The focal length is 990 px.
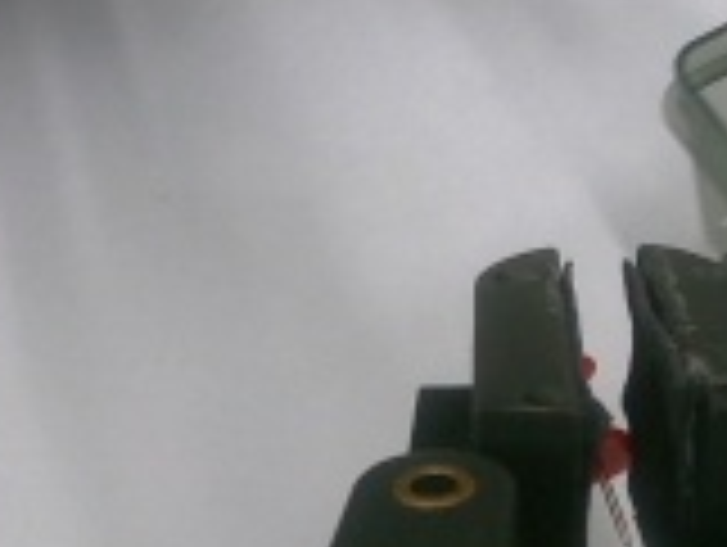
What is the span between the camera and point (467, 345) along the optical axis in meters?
0.171

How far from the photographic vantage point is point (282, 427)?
0.579ft

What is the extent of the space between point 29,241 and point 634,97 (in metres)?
0.132

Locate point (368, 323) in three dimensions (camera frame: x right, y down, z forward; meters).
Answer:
(0.002, 0.009, 0.181)

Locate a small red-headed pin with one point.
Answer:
[607,467]

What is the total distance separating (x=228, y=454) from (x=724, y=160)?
3.93 inches

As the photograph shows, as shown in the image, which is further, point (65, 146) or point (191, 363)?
point (65, 146)

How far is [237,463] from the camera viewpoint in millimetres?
176

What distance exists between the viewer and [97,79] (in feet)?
0.812

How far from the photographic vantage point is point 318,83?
0.722 ft

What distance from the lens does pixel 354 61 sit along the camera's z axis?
0.220 metres

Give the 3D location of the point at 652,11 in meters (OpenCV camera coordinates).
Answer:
(0.059, -0.053, 0.197)

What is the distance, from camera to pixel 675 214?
16.9 cm

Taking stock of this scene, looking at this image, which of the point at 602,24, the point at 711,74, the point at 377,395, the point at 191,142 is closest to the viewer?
the point at 711,74

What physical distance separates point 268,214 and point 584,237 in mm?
66

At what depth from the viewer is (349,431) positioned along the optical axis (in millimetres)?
171

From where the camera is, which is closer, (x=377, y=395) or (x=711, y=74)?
(x=711, y=74)

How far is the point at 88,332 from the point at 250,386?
0.041 meters
